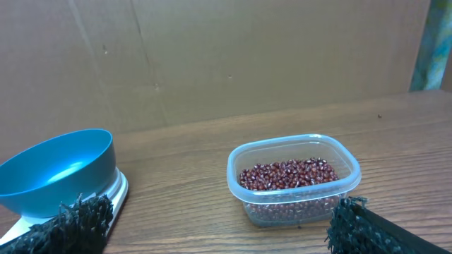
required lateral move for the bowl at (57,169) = left
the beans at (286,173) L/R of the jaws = right
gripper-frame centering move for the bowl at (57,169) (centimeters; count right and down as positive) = [-30.0, 16.9]
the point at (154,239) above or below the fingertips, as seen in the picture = below
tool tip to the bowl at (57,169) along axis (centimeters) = 26.3
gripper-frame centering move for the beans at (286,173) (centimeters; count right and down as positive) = [8.6, 12.3]
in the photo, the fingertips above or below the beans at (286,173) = below
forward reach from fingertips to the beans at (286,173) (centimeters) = 19.5
